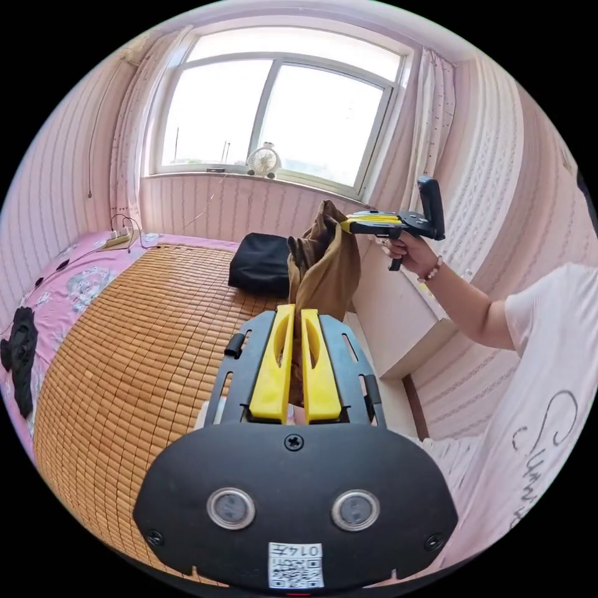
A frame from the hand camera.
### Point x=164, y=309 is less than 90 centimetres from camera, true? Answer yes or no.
yes

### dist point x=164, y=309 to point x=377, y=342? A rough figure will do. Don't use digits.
one hundred twenty-six centimetres

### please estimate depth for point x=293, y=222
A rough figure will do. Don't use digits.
one hundred thirty-four centimetres

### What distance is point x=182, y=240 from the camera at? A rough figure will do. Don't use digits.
eighty-three centimetres

